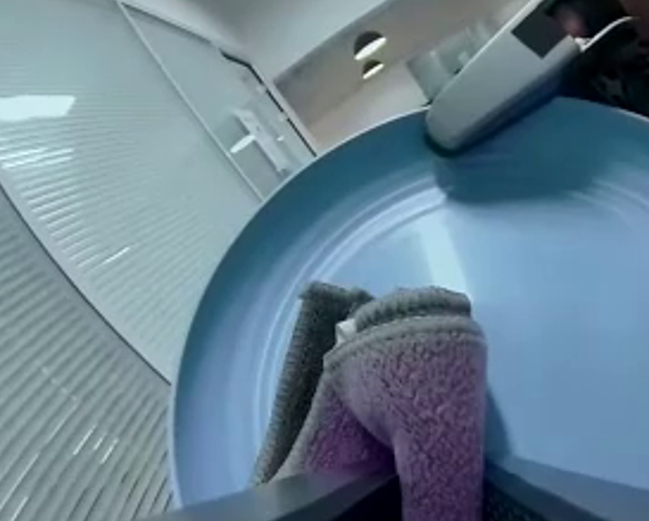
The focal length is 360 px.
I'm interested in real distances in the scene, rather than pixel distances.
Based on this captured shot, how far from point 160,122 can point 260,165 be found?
76.3 centimetres

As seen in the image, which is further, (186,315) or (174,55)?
(174,55)

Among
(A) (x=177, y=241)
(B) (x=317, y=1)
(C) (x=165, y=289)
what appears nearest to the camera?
(C) (x=165, y=289)

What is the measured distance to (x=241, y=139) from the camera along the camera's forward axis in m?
2.10

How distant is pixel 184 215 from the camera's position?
47.83 inches

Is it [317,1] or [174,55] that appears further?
[317,1]

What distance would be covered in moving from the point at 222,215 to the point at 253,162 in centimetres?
69.4

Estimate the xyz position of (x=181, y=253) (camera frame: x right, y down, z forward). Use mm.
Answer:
(-424, -22, 1093)

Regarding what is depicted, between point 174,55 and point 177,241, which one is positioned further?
point 174,55

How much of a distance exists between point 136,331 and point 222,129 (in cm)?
140.1

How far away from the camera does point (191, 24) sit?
7.732ft

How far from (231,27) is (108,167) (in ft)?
10.51

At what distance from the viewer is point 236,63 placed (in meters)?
3.08

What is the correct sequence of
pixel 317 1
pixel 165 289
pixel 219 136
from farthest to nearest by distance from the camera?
pixel 317 1 > pixel 219 136 > pixel 165 289

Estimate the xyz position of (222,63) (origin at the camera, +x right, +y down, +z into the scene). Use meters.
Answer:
(-0.833, -1.479, 2.650)

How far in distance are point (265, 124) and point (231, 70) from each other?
60.1 cm

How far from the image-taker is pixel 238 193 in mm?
1664

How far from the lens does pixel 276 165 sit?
2337mm

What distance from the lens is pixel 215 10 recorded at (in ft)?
10.53

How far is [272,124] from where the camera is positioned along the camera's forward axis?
2.88m

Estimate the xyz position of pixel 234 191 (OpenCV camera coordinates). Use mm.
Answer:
(-405, -303, 1638)

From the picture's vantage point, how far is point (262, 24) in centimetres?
341.0

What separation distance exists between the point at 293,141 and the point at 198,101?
1.49m
